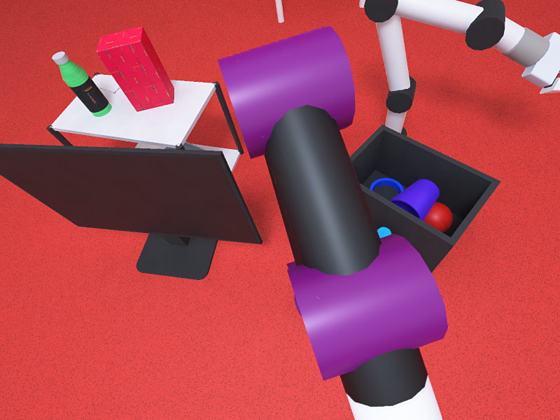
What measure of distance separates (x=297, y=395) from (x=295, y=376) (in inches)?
1.47

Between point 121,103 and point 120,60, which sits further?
point 121,103

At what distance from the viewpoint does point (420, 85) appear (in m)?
1.095

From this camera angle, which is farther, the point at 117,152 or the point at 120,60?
the point at 120,60

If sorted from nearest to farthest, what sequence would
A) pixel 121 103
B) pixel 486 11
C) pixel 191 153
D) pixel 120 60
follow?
pixel 191 153, pixel 486 11, pixel 120 60, pixel 121 103

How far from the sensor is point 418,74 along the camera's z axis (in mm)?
1124

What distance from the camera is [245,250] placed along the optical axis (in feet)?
2.809

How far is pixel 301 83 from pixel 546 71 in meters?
0.690

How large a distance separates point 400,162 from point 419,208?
194 mm

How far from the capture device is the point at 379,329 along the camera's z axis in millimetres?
224

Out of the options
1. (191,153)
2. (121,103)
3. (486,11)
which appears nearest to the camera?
(191,153)

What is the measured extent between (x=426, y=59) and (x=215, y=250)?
1.053 m

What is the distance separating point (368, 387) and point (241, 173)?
0.829m

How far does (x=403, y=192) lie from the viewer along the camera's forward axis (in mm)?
724

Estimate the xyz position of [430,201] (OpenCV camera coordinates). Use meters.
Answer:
(0.350, -0.020, 0.709)

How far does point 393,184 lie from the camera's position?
88.0 cm

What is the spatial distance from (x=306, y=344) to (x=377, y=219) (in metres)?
0.341

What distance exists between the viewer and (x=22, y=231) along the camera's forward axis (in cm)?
100.8

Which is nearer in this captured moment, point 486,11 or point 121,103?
point 486,11

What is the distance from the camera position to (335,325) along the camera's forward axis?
0.737 feet

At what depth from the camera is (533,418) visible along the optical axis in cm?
58.7

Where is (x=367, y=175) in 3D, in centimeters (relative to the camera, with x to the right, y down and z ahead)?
(26.0, -10.2, 90.4)

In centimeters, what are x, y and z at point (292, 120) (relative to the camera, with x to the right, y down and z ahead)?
(1.0, -7.5, 25.7)
